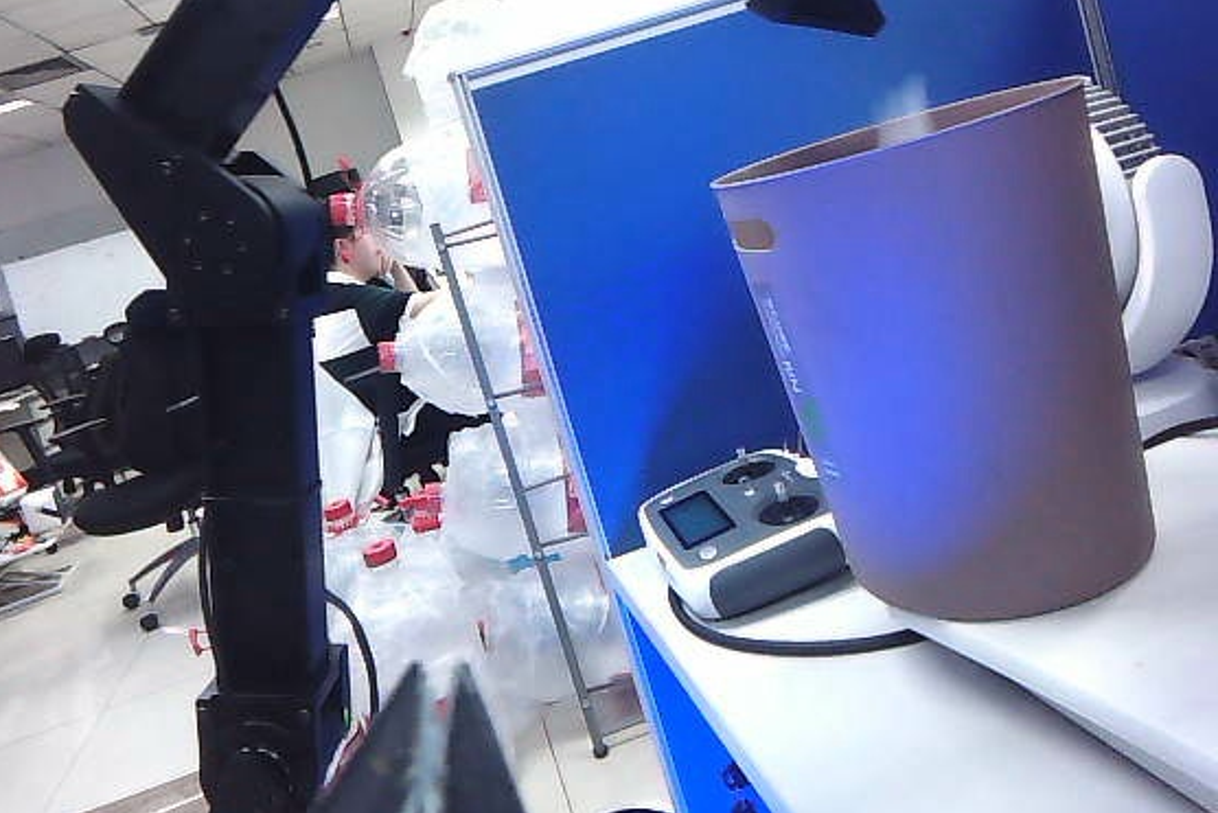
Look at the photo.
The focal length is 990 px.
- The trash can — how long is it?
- Roughly 30 cm.
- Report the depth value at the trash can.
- Roughly 48 cm from the viewpoint.
